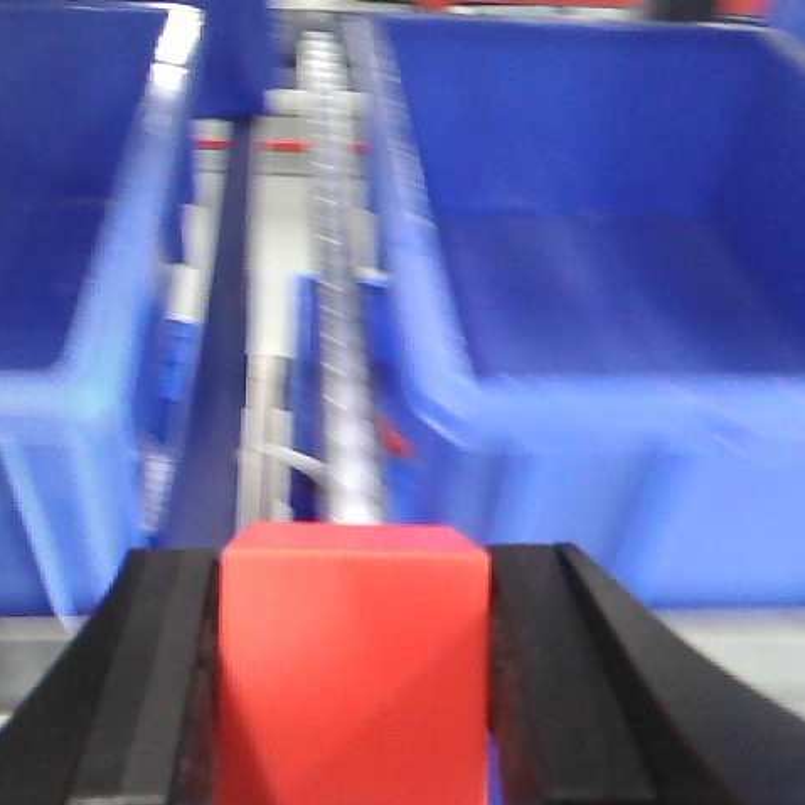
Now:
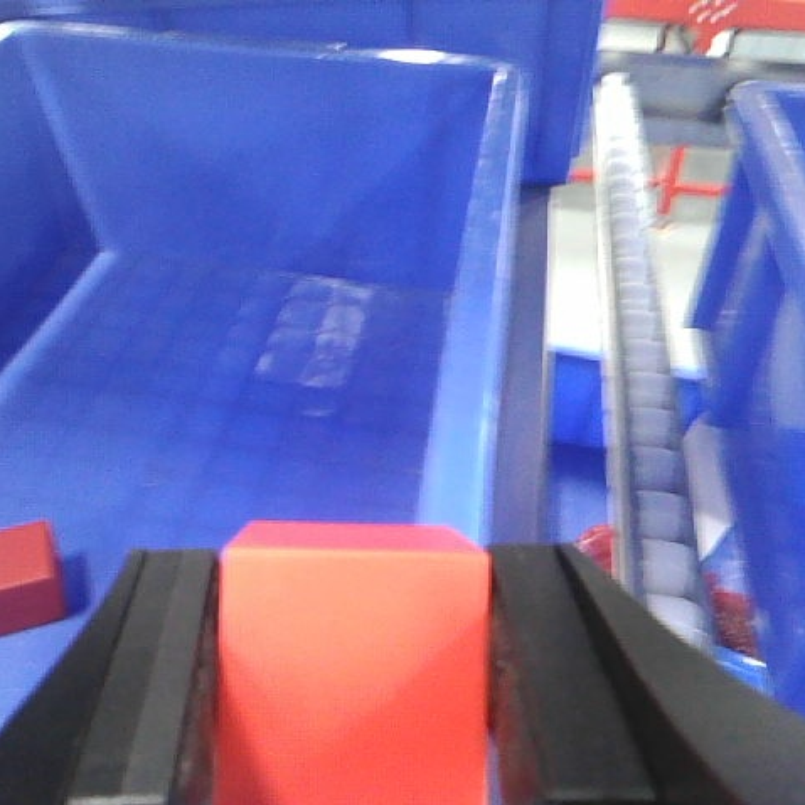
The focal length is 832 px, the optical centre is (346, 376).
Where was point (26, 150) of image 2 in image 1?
out of view
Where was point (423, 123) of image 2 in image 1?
[126, 58]
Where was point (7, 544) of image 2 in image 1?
out of view
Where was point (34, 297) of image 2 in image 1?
out of view
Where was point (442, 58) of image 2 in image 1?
[132, 4]
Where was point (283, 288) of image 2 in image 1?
[33, 209]
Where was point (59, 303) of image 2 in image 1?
out of view
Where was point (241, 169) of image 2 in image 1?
out of view
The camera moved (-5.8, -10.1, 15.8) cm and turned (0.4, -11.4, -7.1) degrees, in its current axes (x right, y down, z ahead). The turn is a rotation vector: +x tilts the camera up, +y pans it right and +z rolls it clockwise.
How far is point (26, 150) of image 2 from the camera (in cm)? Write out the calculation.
Same point in image 1: out of view, so can't triangulate
Depth ≈ 58.2 cm
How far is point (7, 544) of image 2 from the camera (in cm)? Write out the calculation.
Same point in image 1: out of view, so can't triangulate
Depth ≈ 40.0 cm
